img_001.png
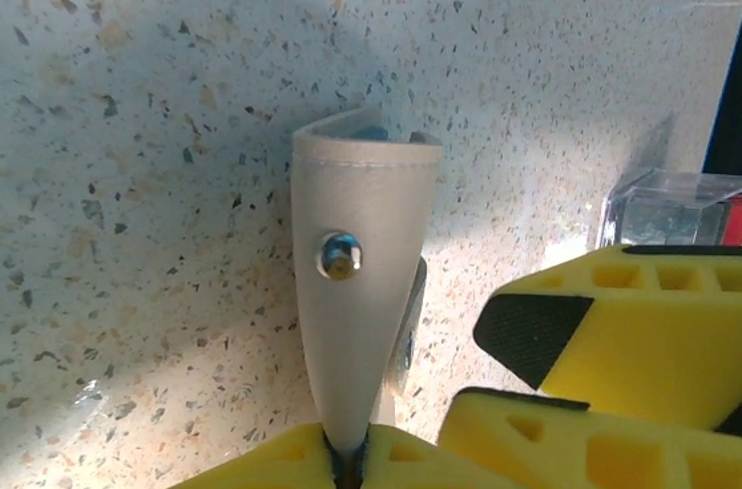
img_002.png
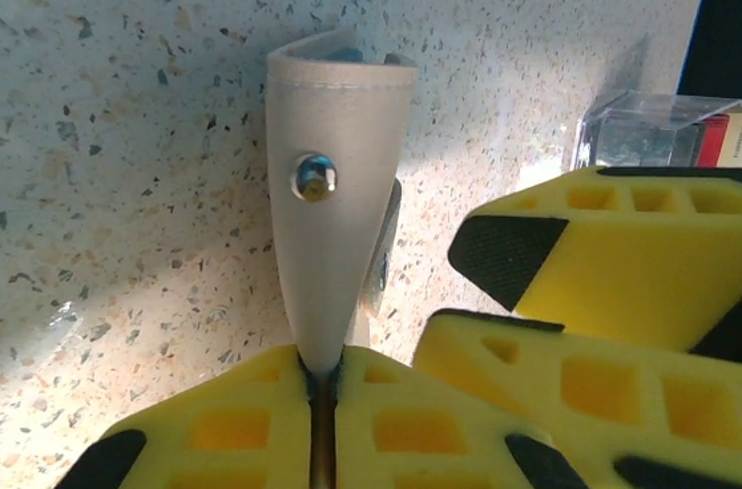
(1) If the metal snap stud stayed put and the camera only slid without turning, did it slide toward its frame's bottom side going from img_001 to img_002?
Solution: yes
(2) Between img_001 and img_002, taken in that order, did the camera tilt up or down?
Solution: down
